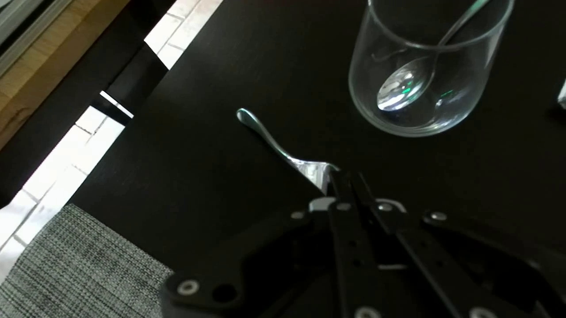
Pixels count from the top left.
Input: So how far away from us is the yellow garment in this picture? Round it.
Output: not in view
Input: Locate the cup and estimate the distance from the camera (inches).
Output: (424, 88), 9 inches
